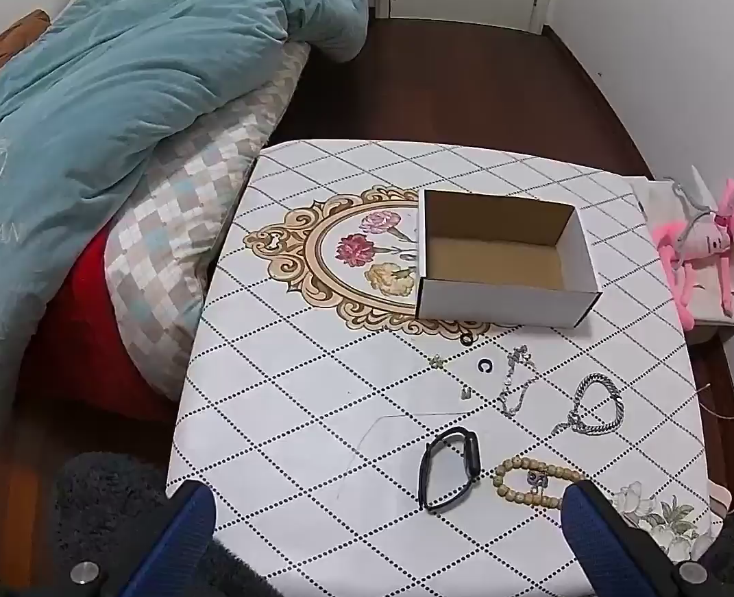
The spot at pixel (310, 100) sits 146.9 centimeters from the camera.
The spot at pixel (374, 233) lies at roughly 49.1 centimeters from the camera.
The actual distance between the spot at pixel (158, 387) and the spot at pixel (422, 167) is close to 46.6 centimeters.
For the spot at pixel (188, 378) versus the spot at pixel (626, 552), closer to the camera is the spot at pixel (626, 552).
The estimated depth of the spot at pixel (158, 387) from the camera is 51.2 centimeters.
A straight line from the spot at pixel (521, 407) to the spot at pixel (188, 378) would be 33.4 centimeters long.
